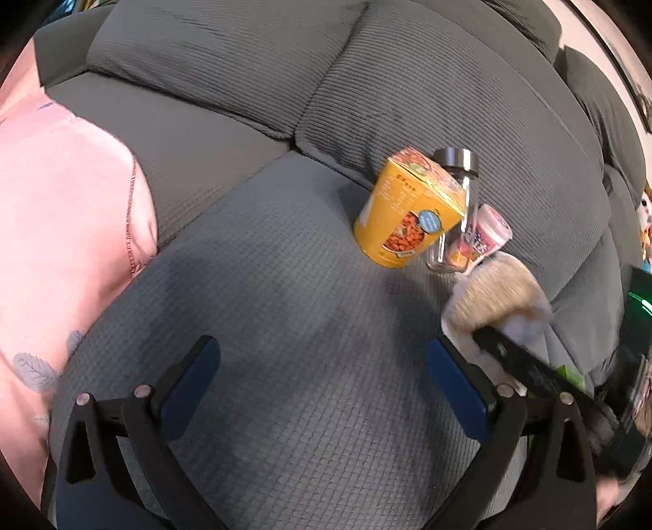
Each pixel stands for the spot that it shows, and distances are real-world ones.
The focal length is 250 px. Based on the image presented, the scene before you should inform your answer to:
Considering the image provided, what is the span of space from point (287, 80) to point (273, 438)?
415mm

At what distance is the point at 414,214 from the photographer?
224 mm

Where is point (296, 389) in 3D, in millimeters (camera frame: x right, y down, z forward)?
(-21, 85, 159)

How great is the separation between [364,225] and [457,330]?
15.1 cm

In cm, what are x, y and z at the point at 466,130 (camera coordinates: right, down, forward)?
(20.4, -20.0, 28.3)

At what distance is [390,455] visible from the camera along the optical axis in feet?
0.491

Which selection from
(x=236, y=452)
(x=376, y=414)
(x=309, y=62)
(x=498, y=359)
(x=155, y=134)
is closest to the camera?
(x=236, y=452)

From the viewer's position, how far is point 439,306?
282 millimetres

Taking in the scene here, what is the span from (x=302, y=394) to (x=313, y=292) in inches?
3.50

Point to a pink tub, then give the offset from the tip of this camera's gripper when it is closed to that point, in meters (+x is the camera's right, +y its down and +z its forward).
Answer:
[487, 241], offset (0.225, -0.072, 0.166)

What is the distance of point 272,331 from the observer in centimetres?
18.0

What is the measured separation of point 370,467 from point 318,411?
62mm

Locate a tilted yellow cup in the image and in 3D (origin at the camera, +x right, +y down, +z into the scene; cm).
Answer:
[408,216], at (7.8, -4.9, 22.8)

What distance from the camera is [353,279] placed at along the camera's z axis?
247 millimetres

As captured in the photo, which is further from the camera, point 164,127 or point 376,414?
point 164,127

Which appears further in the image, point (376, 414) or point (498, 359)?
point (376, 414)

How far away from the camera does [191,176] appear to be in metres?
0.233

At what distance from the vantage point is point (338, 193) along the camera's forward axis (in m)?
0.335

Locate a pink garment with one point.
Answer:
[61, 245]

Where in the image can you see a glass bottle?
(453, 236)

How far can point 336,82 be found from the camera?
0.295m
